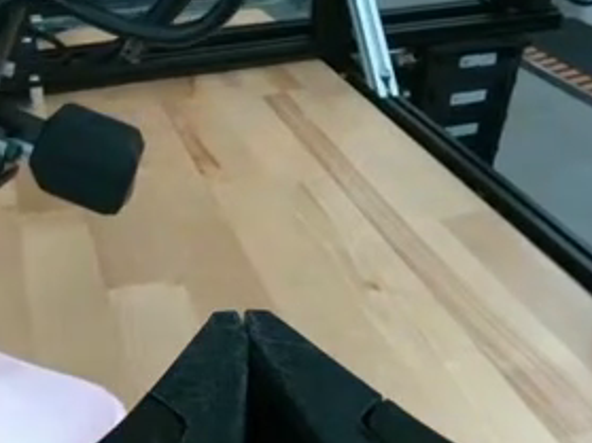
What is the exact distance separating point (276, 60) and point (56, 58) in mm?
224

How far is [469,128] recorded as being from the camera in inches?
32.77

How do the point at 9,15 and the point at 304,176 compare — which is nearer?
the point at 9,15

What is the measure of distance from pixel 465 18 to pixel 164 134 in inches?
15.18

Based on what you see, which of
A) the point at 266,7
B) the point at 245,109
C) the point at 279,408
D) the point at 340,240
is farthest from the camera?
the point at 266,7

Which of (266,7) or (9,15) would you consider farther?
(266,7)

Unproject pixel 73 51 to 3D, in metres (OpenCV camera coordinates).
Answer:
(-0.223, -0.170, 0.661)

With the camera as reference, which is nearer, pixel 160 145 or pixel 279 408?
pixel 279 408

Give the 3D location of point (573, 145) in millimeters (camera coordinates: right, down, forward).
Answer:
(851, -239, 2312)

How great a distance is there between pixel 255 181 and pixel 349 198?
71mm

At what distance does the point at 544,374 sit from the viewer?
381mm

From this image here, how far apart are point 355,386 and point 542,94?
107.08 inches

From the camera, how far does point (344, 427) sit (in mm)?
68

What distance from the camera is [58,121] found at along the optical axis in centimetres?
24.9

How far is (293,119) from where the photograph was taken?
2.014 feet

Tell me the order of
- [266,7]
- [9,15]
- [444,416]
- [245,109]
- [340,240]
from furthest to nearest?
[266,7], [245,109], [340,240], [444,416], [9,15]

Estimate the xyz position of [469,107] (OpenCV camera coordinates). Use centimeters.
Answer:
(19.1, -12.9, 81.7)

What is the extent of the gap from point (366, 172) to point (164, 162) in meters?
0.157

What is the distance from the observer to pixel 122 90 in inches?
25.55

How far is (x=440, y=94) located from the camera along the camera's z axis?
793 millimetres

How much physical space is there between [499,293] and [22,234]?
308 millimetres

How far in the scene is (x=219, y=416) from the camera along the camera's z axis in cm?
6.8

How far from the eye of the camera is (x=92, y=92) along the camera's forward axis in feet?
2.100
